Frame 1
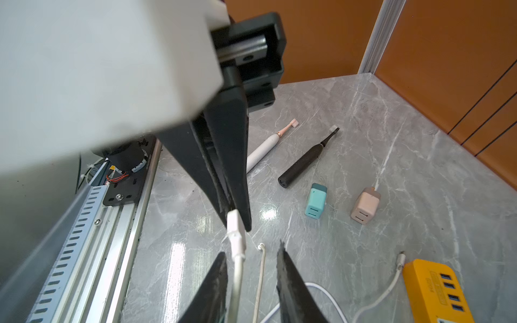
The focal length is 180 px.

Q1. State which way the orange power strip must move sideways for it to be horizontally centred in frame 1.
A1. left

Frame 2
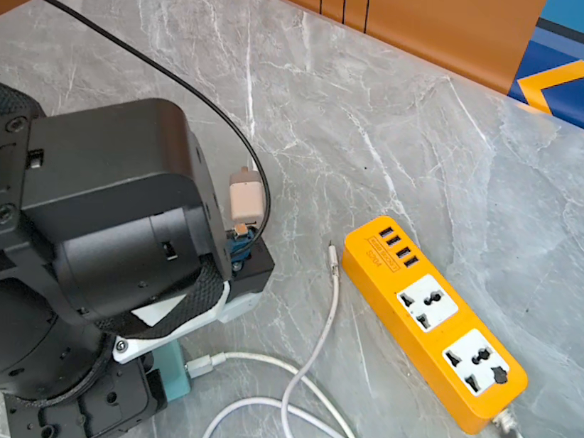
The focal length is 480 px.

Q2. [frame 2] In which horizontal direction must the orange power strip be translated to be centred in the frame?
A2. left

